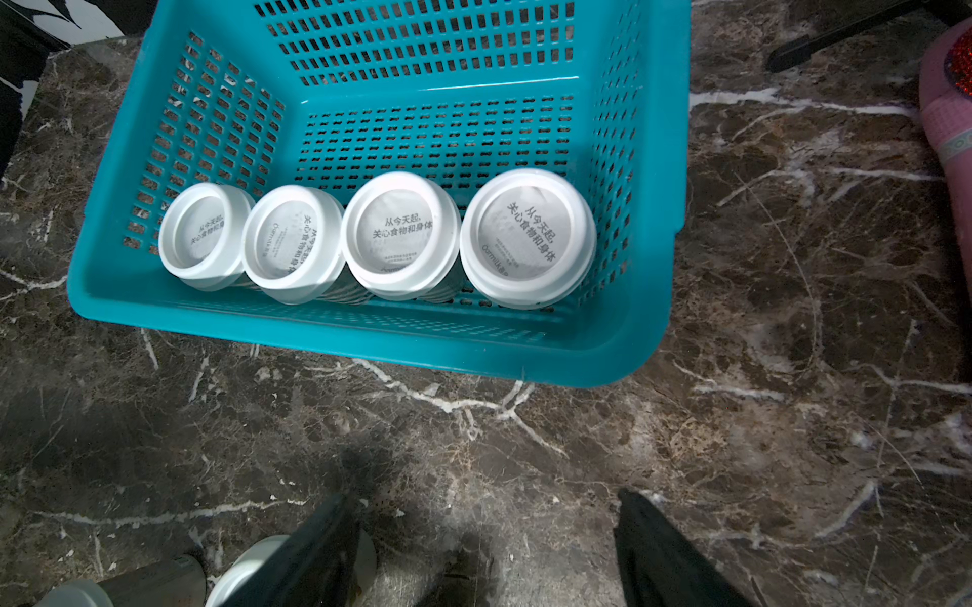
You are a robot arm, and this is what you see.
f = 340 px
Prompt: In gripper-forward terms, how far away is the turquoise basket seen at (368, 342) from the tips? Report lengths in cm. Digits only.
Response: 7.3

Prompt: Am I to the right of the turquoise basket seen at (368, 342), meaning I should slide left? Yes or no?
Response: yes

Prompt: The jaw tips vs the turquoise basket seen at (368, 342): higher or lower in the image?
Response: lower

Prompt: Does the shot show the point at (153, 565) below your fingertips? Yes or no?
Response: yes

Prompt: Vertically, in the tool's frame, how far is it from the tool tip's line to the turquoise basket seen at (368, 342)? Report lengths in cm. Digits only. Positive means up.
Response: 0.5

